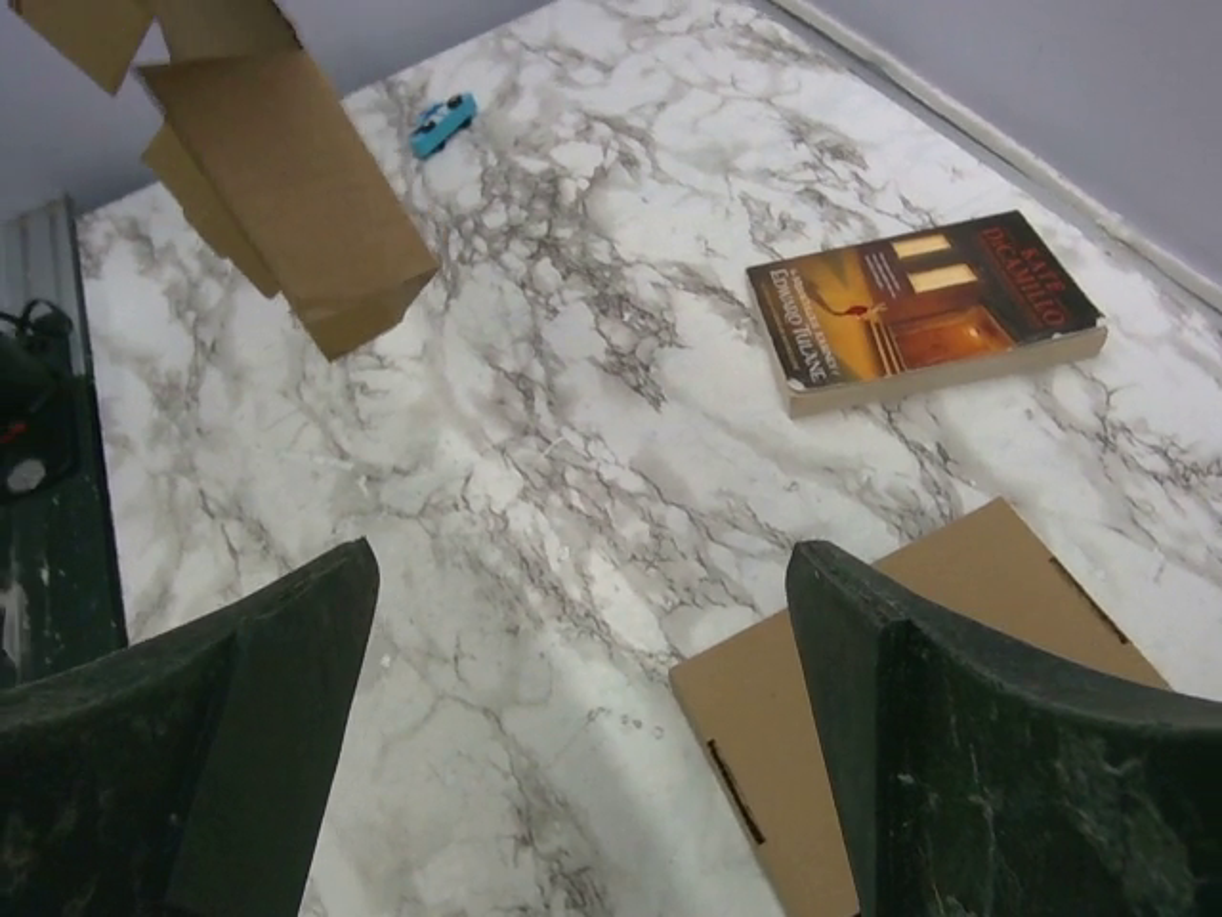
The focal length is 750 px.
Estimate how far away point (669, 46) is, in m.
0.74
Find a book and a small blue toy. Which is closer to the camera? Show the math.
Book: at (909, 314), depth ≈ 49.0 cm
Small blue toy: at (447, 115), depth ≈ 70.3 cm
Compare the depths: 49.0 < 70.3
Closer to the camera: book
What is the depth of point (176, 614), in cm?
48.7
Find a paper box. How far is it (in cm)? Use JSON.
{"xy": [739, 692], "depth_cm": 37.0}
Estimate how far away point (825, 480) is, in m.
0.46
